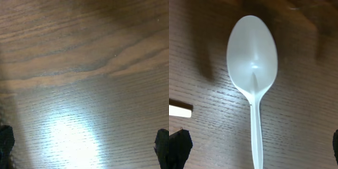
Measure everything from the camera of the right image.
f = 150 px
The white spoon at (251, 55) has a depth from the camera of 5 inches.
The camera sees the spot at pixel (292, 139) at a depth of 6 inches.
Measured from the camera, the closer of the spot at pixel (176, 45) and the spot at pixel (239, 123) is the spot at pixel (176, 45).
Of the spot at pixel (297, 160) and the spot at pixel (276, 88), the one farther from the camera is the spot at pixel (297, 160).
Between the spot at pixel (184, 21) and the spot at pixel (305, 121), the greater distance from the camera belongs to the spot at pixel (305, 121).
